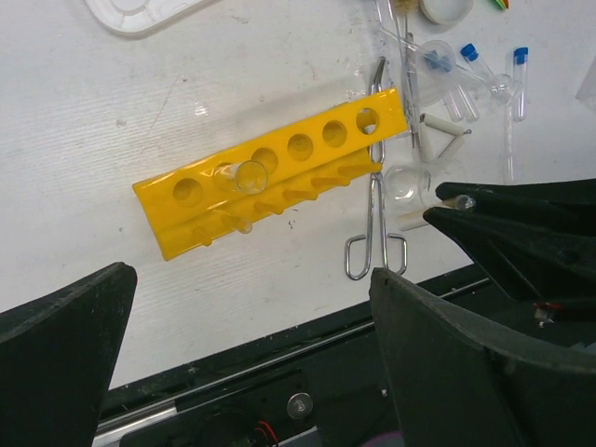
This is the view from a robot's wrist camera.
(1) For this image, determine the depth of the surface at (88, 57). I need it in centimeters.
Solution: 34.1 centimeters
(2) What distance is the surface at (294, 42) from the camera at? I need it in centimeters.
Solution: 40.6 centimeters
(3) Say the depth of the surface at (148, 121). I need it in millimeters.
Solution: 364 millimeters
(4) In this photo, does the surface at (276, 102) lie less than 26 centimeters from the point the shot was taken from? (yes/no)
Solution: no
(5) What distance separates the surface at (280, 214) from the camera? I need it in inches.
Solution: 16.4 inches
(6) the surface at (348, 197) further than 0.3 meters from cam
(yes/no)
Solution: yes
